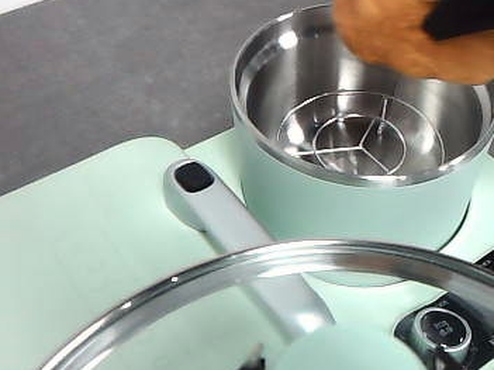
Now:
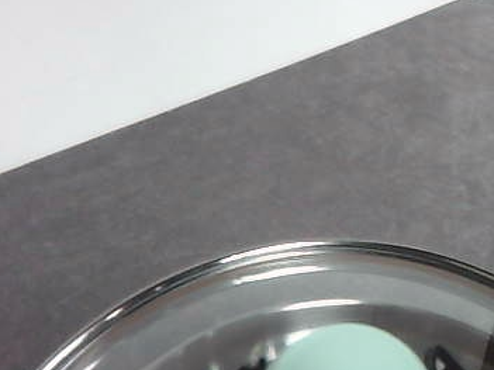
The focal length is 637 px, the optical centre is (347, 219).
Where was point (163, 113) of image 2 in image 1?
out of view
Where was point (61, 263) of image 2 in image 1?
[186, 27]
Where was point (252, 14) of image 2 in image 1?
out of view
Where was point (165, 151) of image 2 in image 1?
out of view
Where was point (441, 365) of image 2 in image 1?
on the gripper
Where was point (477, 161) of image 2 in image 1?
out of view
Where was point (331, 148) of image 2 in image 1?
out of view
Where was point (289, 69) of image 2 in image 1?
out of view
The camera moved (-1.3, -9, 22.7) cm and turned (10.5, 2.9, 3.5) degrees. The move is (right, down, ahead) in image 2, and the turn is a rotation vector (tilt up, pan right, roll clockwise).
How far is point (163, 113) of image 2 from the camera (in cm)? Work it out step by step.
In image 1: out of view, so can't triangulate
Depth ≈ 56.1 cm
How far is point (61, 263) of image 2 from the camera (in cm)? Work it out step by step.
In image 1: (186, 27)
Lens distortion: small
Without the rotation = (186, 27) rotated by (-10.5, -2.9, -3.5) degrees = (150, 158)
Shift in y = 158 - 263 = -105 px
Pixels from centre = 158 - 219 = -61 px
Depth = (focal length × move down - pixels from centre × move ahead) / shift = (637 × (-9) - (-61) × 22.7) / (-105) = (-5733 - (-1384.7)) / (-105) = -4348.3 / (-105) = 41.4 cm
